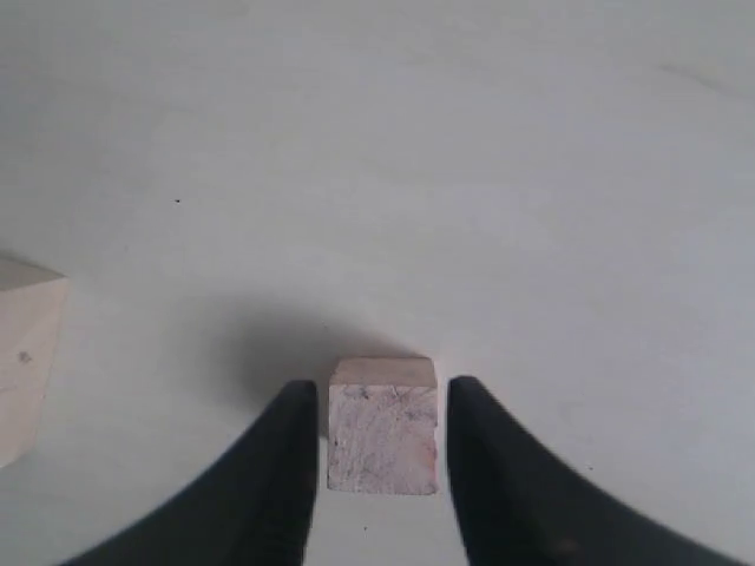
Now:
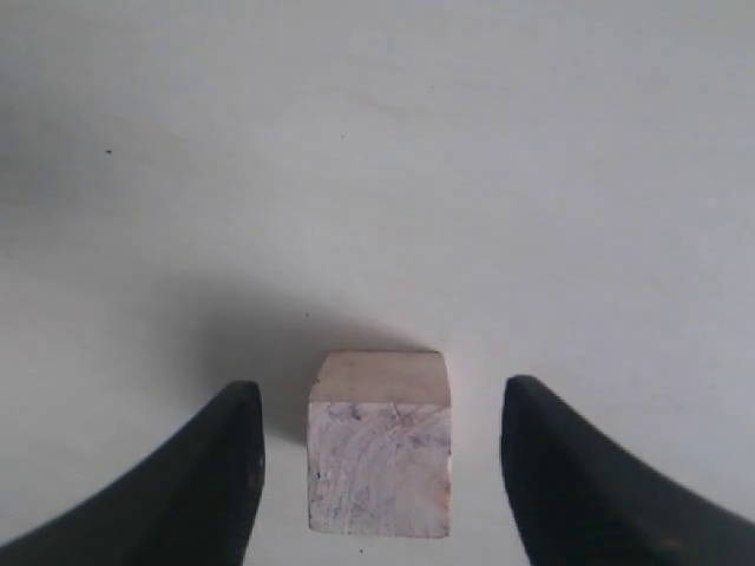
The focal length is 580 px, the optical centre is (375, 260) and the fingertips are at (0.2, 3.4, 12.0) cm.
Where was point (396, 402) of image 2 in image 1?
[396, 385]
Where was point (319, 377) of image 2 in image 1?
[336, 371]
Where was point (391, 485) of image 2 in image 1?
[391, 451]
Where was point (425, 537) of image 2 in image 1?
[417, 494]
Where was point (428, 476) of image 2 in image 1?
[420, 444]
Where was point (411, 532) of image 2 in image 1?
[406, 490]
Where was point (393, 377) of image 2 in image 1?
[393, 371]
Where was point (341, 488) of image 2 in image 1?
[353, 454]
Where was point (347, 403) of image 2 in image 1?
[358, 386]
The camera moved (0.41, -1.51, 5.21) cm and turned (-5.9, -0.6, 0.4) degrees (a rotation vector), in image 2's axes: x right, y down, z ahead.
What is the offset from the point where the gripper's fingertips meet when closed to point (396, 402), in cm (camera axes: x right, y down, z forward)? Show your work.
In image 1: (396, 385)
Lens distortion: small
Corrected for the turn = (396, 385) rotated by (5.9, 0.6, -0.4) degrees = (402, 324)
Shift in y = 324 - 402 = -78 px
Pixels from centre = 324 - 260 = 64 px
Depth = (focal length * move down - pixels from centre * move ahead) / shift = (580 * (-1.51) - 64 * 5.21) / (-78) = (-875.8 - 333.44) / (-78) = -1209.24 / (-78) = 15.5 cm
Right of the camera = (x - centre x) * depth / focal length = (396 - 375) * 15.5 / 580 = 0.6 cm
Down from the camera = (y - centre y) * depth / focal length = (402 - 260) * 15.5 / 580 = 3.8 cm
Offset = (right, down, depth) - fingertips = (0.6, 3.8, 15.5) - (0.2, 3.4, 12.0) = (0.4, 0.4, 3.5) cm
Between the fingers? no
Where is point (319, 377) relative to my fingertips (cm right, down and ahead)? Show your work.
In image 1: (336, 371)
Lens distortion: small
Corrected for the turn = (336, 371) rotated by (5.9, 0.6, -0.4) degrees = (343, 310)
Shift in y = 310 - 377 = -67 px
Pixels from centre = 310 - 260 = 50 px
Depth = (focal length * move down - pixels from centre * move ahead) / shift = (580 * (-1.51) - 50 * 5.21) / (-67) = (-875.8 - 260.5) / (-67) = -1136.3 / (-67) = 17.0 cm
Right of the camera = (x - centre x) * depth / focal length = (319 - 375) * 17.0 / 580 = -1.6 cm
Down from the camera = (y - centre y) * depth / focal length = (377 - 260) * 17.0 / 580 = 3.4 cm
Offset = (right, down, depth) - fingertips = (-1.6, 3.4, 17.0) - (0.2, 3.4, 12.0) = (-1.8, 0.0, 5.0) cm
Between the fingers? no
